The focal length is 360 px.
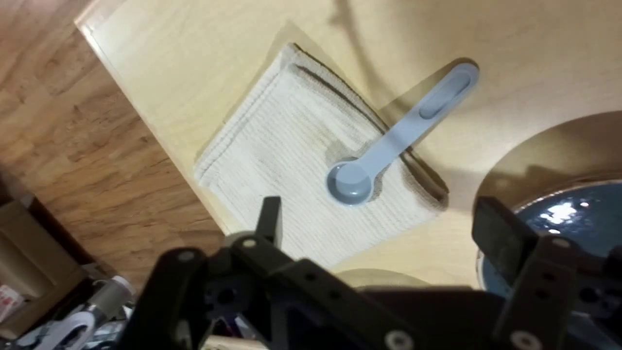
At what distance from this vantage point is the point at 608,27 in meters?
0.202

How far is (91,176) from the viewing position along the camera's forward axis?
2345 millimetres

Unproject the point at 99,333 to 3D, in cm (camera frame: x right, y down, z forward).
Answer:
(-174.4, 128.7, 291.0)

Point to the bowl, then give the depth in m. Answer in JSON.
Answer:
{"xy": [597, 209], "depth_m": 0.249}

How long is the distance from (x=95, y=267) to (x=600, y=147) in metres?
3.795

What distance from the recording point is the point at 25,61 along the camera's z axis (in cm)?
195.2

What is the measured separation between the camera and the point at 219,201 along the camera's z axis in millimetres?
437

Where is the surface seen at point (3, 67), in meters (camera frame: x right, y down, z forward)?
(-1.795, -0.630, 2.069)

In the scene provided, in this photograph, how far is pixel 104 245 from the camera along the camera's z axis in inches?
113.49

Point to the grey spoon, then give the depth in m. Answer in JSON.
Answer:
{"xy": [396, 141], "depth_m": 0.275}

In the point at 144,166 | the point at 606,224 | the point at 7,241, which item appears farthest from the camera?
the point at 7,241

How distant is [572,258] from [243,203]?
1.093 feet

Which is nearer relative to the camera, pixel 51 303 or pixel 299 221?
pixel 299 221

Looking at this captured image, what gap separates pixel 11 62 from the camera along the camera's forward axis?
6.600ft

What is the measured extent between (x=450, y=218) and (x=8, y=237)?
3.590m

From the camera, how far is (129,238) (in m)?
2.604

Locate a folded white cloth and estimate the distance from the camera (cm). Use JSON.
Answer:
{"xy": [286, 141], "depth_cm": 32.8}

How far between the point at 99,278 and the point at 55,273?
35.8cm

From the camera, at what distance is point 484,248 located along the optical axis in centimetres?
15.2
